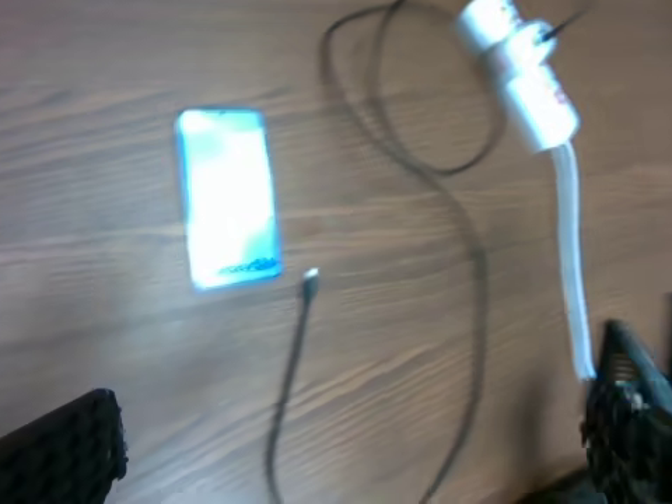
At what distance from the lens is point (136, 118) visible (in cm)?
39.0

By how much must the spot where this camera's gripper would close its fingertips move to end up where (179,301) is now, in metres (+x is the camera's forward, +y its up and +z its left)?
(0.295, -0.009, 0.133)

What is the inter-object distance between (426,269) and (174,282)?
0.26 m

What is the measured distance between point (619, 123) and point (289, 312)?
584mm

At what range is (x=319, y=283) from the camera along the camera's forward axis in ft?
1.46

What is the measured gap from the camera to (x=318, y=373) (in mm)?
435

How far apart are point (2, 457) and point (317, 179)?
404mm

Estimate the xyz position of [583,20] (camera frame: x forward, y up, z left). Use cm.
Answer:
(66.2, 34.2, -36.5)

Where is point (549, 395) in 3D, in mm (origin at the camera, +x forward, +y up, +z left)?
(557, -178, -265)

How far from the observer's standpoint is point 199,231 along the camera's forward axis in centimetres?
39.8

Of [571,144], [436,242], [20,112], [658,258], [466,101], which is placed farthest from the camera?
[658,258]

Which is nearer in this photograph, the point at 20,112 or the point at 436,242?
the point at 20,112

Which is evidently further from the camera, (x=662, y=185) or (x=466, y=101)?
(x=662, y=185)

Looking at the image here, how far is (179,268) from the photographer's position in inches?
15.47

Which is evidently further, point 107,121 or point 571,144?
point 571,144

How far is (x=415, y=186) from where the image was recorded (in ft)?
1.65

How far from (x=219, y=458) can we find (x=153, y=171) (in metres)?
0.25

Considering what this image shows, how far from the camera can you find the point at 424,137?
1.692 ft

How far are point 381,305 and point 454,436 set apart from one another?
16.8 centimetres

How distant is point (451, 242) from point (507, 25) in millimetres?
261

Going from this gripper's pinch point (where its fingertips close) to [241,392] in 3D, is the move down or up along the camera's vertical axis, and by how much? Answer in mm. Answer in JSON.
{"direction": "down", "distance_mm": 91}

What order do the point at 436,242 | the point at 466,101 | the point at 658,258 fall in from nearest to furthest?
the point at 436,242
the point at 466,101
the point at 658,258

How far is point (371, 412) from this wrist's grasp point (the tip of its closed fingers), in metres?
0.38

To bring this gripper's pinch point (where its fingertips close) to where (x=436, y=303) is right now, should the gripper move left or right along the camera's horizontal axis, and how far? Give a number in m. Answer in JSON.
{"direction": "right", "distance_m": 0.110}

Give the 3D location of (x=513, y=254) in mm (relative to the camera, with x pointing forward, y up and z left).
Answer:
(555, -3, -217)

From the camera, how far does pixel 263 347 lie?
1.367ft

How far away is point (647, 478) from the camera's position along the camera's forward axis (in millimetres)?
75
